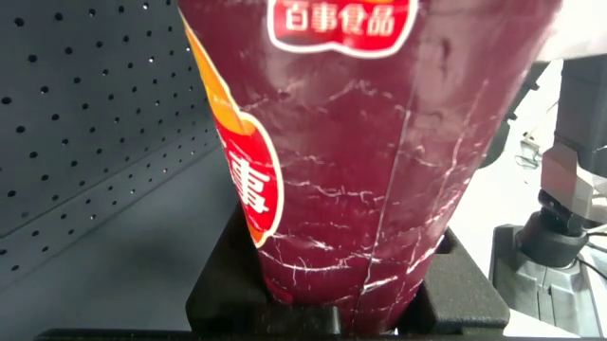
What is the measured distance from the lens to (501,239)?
0.543 m

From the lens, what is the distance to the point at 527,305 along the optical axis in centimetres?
45.7

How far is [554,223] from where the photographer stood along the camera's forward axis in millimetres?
460

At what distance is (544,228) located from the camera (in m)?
0.474

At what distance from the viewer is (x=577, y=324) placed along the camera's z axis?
0.438 metres

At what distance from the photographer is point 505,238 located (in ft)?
1.784

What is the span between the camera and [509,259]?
1.686ft

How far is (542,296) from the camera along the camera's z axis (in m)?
0.469
